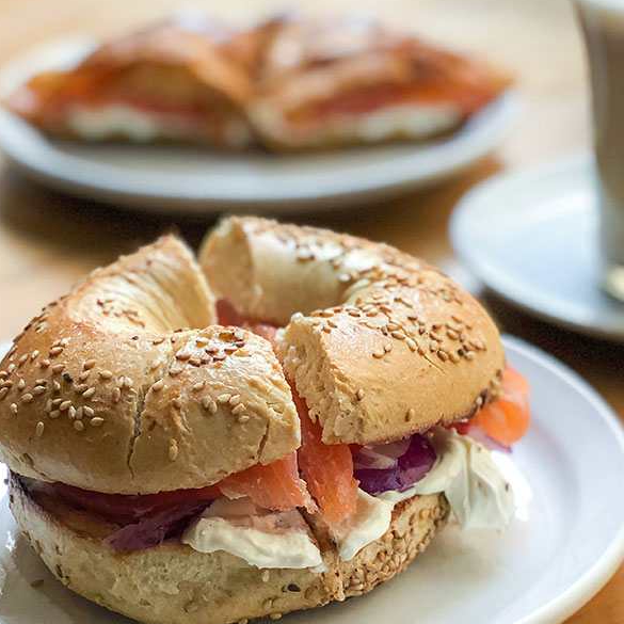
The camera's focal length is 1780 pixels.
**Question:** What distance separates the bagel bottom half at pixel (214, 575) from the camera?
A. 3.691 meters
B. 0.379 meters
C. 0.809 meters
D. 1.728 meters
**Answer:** B.

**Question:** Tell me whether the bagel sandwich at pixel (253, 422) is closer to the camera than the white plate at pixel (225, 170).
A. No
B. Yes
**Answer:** B.

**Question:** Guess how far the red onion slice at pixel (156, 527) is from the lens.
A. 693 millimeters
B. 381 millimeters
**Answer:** B.

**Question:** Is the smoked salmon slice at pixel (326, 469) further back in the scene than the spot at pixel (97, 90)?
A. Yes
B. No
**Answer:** B.

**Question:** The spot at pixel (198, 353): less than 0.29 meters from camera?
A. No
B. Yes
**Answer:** A.

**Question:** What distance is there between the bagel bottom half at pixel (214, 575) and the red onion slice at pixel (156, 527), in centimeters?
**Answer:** 1.6 centimeters

